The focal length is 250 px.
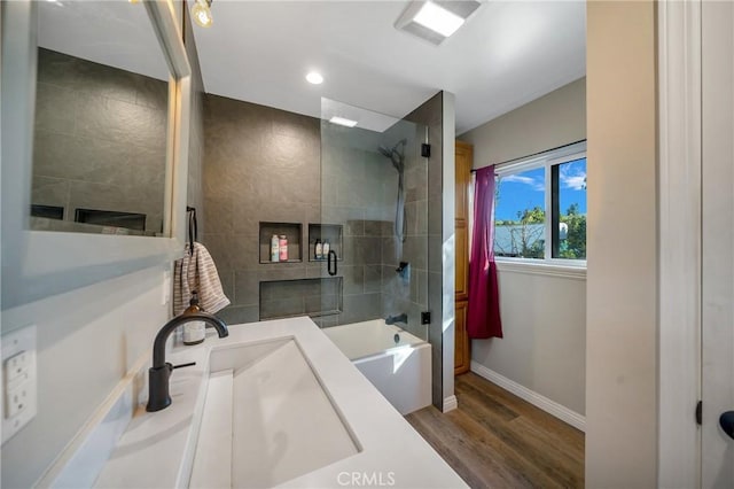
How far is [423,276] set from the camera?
2260 mm

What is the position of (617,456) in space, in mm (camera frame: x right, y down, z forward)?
(689, 582, 696)

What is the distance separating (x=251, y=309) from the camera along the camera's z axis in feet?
7.59

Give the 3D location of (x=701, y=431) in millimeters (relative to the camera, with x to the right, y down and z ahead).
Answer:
(822, 458, 623)

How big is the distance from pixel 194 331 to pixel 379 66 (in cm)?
194

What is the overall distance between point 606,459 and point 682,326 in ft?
1.44

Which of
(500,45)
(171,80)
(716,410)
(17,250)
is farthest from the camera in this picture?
(500,45)

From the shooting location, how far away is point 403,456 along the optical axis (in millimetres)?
596

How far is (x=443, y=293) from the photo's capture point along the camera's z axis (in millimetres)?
2066

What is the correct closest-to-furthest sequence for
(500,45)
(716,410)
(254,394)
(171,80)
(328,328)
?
1. (716,410)
2. (171,80)
3. (254,394)
4. (500,45)
5. (328,328)

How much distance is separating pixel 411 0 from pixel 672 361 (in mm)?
1680

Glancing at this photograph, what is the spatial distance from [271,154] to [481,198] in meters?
2.03

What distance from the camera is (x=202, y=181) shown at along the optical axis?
2.05m

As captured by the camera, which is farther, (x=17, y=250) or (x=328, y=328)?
(x=328, y=328)

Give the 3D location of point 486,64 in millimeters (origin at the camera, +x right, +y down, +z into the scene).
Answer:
(816, -1222, 1724)

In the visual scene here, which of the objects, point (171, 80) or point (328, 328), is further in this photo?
point (328, 328)

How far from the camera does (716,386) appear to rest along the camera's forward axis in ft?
2.03

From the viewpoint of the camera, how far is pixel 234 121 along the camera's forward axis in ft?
7.34

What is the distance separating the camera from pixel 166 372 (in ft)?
2.46

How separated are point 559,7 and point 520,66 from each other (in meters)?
0.45

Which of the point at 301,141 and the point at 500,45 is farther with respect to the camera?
the point at 301,141

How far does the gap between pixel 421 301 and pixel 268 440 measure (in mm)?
1670

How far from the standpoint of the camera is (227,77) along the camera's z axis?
1879mm
